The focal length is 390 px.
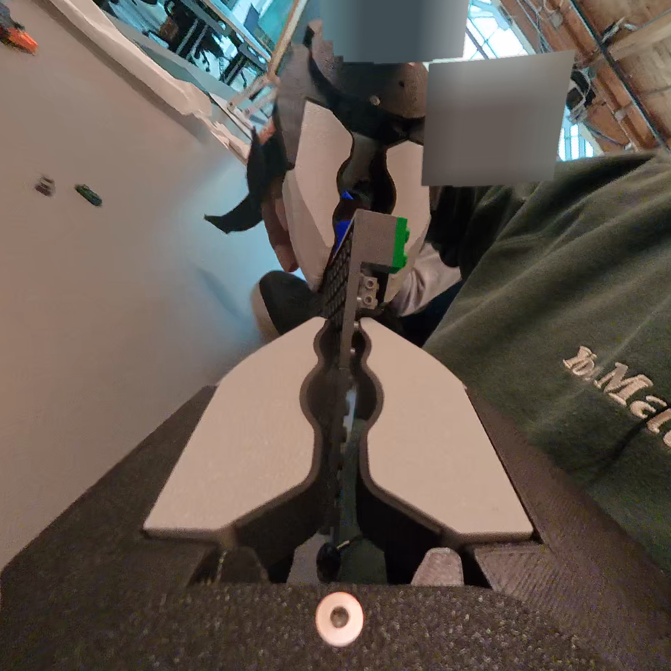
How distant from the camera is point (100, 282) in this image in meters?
0.235

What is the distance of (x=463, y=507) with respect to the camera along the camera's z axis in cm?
6.6

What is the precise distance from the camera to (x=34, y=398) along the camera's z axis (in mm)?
162

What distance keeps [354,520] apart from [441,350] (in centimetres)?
13.4

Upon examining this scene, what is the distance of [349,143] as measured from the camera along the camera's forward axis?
0.196 metres

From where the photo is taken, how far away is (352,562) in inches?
7.76

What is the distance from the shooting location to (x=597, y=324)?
0.220 meters

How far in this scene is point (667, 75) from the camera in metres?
3.843

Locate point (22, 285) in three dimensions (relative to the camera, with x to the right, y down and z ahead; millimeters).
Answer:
(-151, -24, 195)

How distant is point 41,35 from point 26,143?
0.239 metres

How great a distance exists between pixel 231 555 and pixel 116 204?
12.50 inches

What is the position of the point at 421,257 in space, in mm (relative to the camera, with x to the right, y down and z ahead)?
(235, -208, 1045)

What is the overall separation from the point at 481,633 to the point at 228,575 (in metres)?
0.035

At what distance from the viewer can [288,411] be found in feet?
0.284

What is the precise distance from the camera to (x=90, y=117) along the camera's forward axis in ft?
1.222

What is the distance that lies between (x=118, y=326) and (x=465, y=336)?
22.2 cm

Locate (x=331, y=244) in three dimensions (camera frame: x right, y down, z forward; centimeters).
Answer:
(-0.1, -4.0, 17.6)
